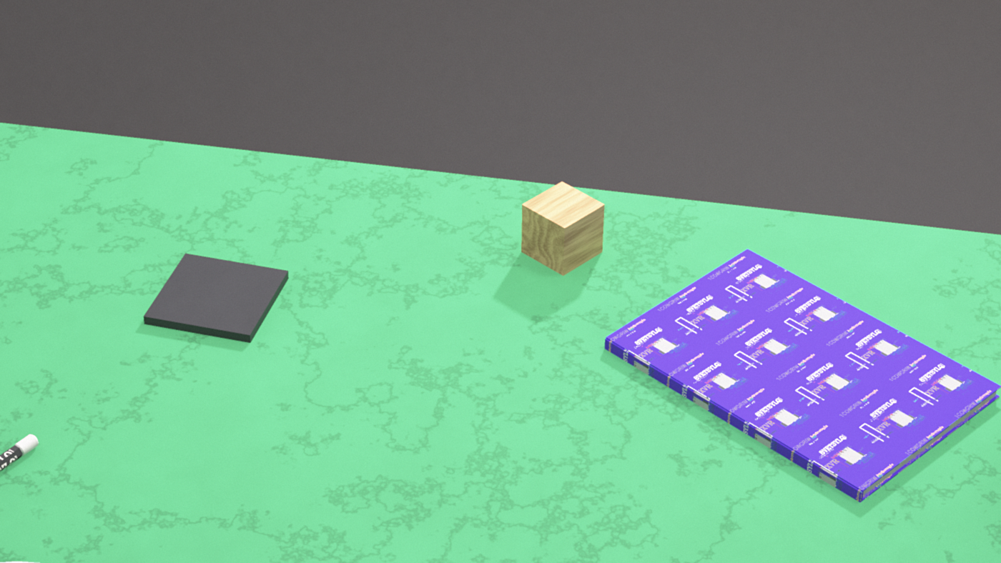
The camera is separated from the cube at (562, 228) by 154 cm.
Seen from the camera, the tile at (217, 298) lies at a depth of 152 cm.
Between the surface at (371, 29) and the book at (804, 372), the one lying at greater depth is the surface at (371, 29).
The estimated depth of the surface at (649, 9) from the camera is 318 cm.
